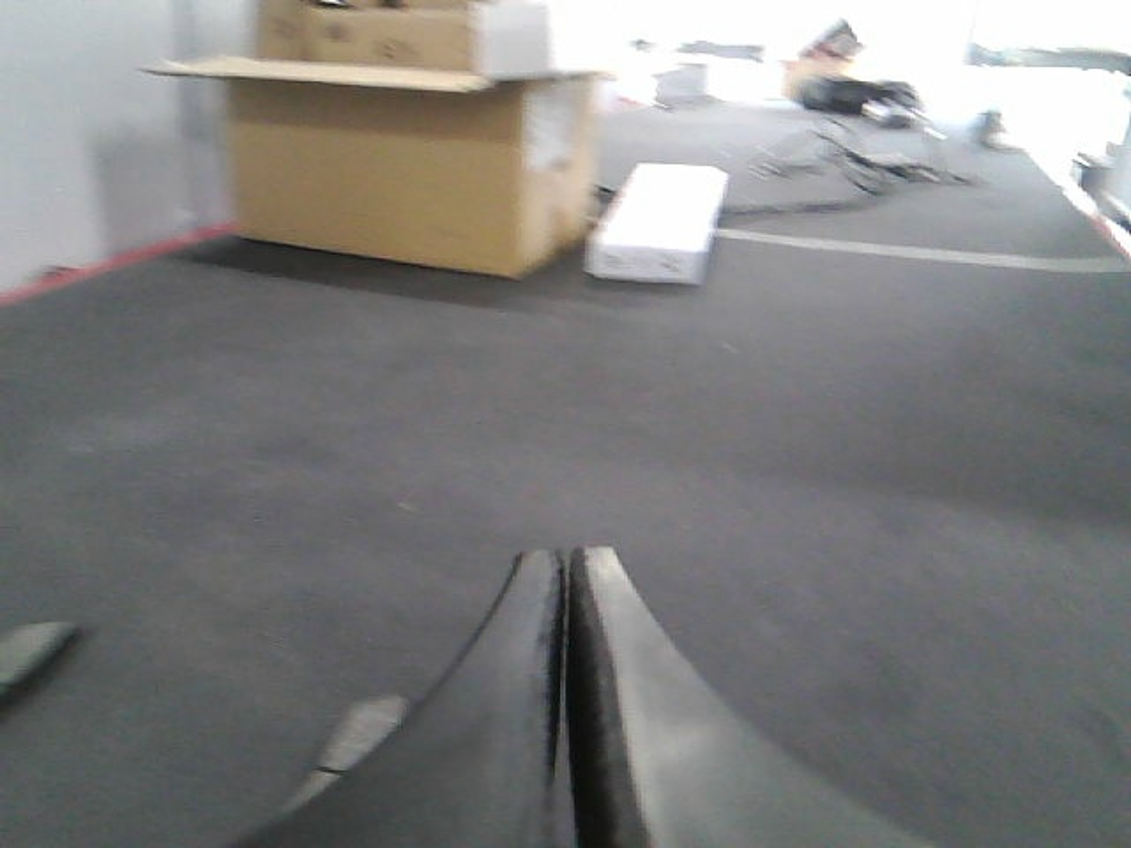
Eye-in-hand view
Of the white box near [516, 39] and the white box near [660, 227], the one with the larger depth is the white box near [660, 227].
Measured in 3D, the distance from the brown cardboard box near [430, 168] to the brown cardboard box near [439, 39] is 15.1cm.
